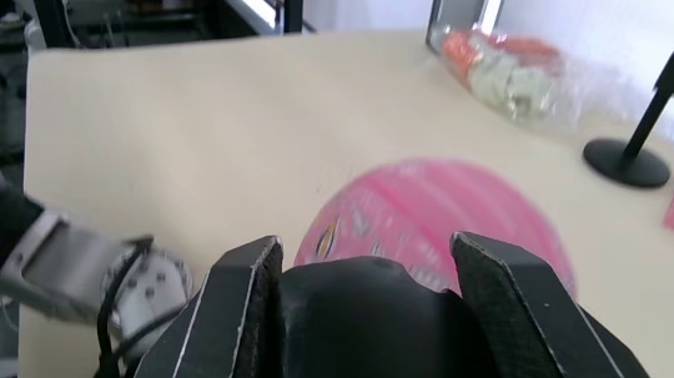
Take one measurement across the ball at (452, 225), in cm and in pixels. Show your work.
Physical size ≈ 14.3 cm
Edge pixels: (323, 206), (561, 242)
Size in pixels = √((561 - 323)² + (242 - 206)²) = 241 px
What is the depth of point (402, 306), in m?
0.079
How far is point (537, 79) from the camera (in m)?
0.682
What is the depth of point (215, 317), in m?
0.067
